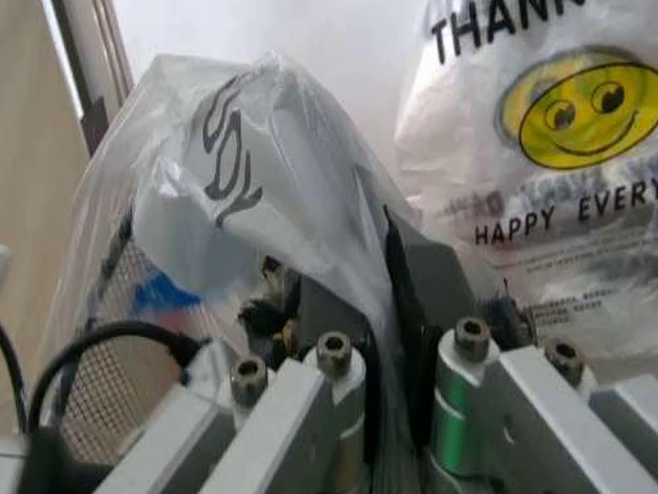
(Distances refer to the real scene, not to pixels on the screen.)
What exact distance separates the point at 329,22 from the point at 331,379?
1.618 feet

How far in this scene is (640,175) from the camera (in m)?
0.343

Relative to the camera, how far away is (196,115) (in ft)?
0.517

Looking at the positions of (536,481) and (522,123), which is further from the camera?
(522,123)

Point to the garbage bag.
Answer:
(247, 169)

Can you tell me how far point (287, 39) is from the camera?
1.890ft

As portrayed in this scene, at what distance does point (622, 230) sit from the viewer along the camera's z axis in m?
0.353

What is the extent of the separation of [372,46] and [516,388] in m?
0.463

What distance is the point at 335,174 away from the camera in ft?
0.410

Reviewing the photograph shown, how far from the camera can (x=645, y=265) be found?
34.9 cm

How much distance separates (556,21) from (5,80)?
83.24 inches

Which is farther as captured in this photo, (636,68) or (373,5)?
(373,5)

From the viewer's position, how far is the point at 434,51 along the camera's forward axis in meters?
0.398

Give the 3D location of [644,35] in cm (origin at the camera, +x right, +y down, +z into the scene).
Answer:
(24.2, -12.2, 32.6)

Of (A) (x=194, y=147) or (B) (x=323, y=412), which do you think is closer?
(B) (x=323, y=412)

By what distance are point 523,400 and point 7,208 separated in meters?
2.148

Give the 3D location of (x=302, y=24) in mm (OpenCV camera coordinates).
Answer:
(-35, -219, 552)

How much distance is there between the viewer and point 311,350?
9.2cm
